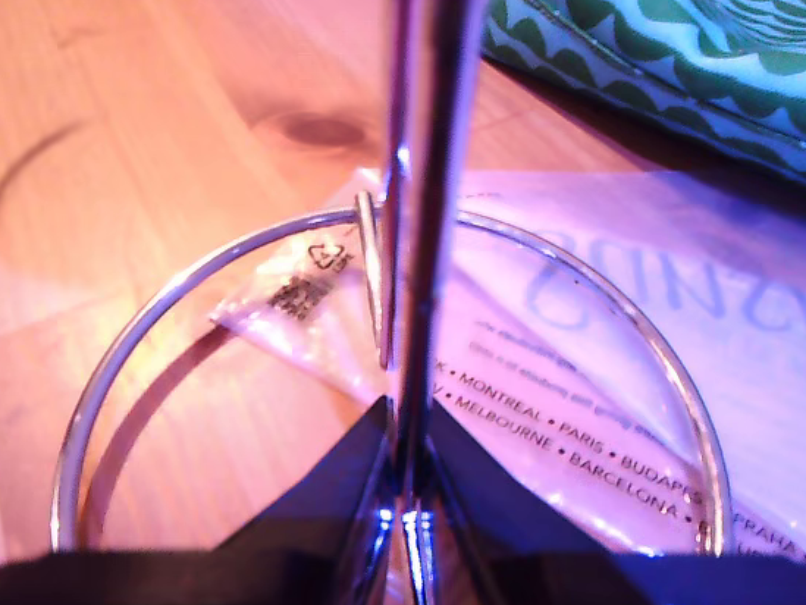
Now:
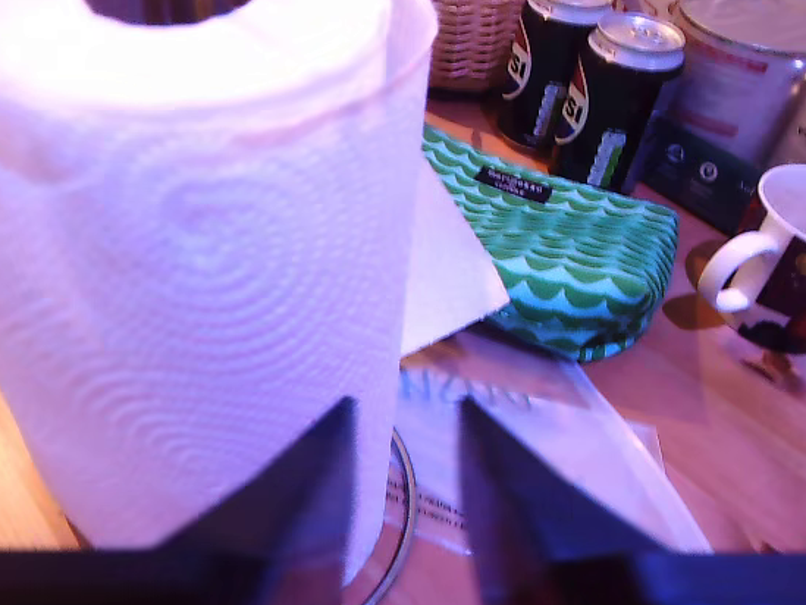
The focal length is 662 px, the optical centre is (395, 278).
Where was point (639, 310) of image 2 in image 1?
out of view
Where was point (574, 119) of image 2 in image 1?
out of view
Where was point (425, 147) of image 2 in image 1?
out of view
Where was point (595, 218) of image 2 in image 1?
out of view
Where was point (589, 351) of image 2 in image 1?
out of view
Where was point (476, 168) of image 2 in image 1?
out of view
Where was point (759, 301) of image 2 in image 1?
out of view
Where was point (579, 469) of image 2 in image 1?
out of view
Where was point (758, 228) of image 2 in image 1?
out of view
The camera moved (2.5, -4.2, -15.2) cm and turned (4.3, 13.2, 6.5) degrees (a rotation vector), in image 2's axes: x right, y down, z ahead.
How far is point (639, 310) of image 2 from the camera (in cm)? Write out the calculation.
Match in image 1: out of view, so can't triangulate
Estimated depth ≈ 33.6 cm
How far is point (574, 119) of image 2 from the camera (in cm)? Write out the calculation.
Match in image 1: out of view, so can't triangulate
Estimated depth ≈ 44.1 cm
